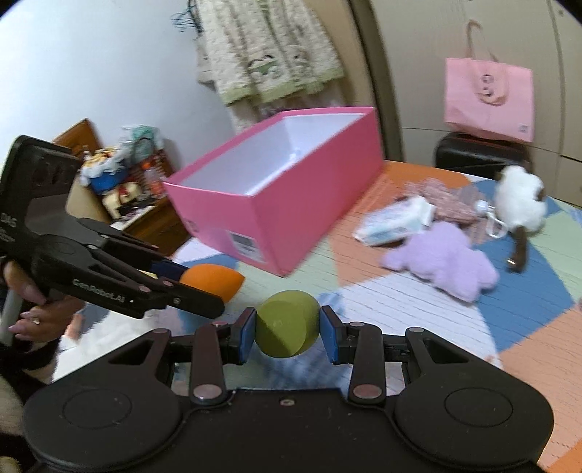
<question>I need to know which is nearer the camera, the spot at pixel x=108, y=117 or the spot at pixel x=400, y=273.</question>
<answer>the spot at pixel x=400, y=273</answer>
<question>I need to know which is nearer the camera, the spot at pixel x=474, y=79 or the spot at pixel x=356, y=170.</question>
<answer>the spot at pixel x=356, y=170</answer>
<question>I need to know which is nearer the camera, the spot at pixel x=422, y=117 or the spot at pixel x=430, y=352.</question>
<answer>the spot at pixel x=430, y=352</answer>
